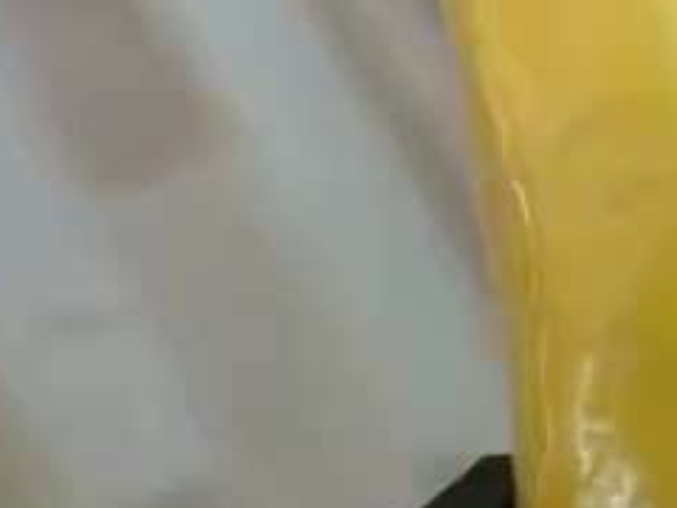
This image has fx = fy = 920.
Q: Which is the closer of the two, pixel (638, 365) or pixel (100, 410)? Use a full sentence.
A: Comparing pixel (638, 365) with pixel (100, 410), the nearer to the camera is pixel (638, 365).
Q: Is pixel (554, 399) further back in the scene than pixel (69, 35)? (Y/N)
A: N
Q: Tell me the depth offset from pixel (88, 475) to pixel (86, 71). Use a full sentence.
A: The depth offset of pixel (86, 71) relative to pixel (88, 475) is 3.7 centimetres.
